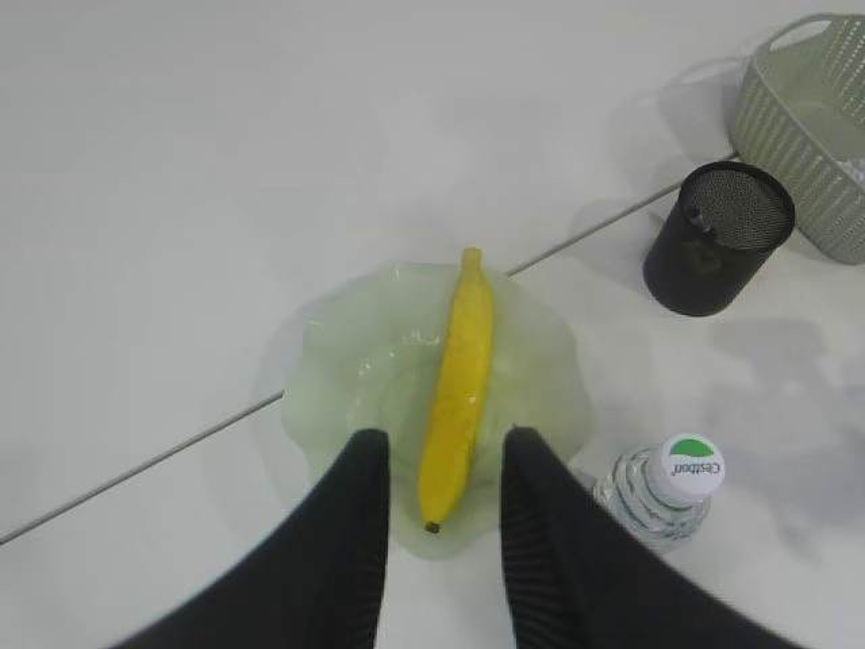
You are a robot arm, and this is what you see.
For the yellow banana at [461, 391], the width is 3.7 cm.
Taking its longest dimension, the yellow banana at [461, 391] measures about 18.7 cm.
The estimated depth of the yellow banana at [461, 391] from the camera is 49.4 cm.
